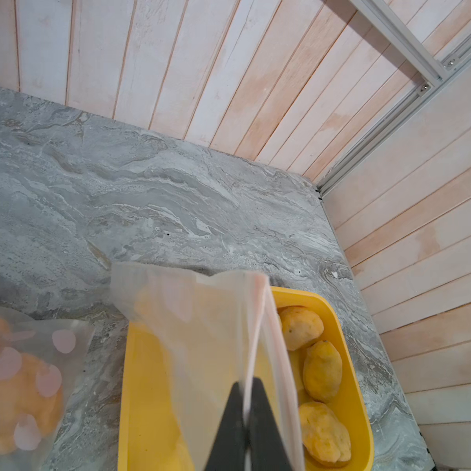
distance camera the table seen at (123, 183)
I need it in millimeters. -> 447 millimeters
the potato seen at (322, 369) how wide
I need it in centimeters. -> 5.9 centimeters
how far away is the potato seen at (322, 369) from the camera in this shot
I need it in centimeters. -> 40.3 centimeters
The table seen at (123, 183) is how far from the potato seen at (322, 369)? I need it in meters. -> 0.428 meters
